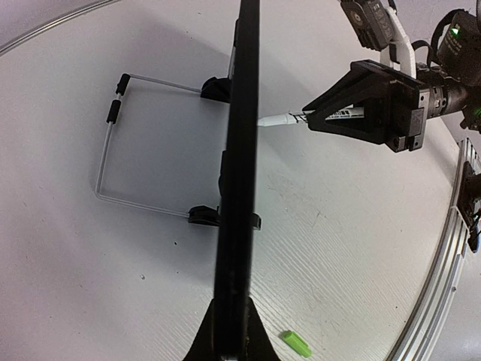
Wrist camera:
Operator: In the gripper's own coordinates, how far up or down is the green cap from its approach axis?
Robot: The end-effector-frame vertical offset from the gripper line to the green cap comes out to 172 millimetres down.
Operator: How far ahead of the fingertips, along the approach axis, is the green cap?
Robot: Moving straight along its axis, the tool tip reaches the level of the green cap after 74 millimetres.
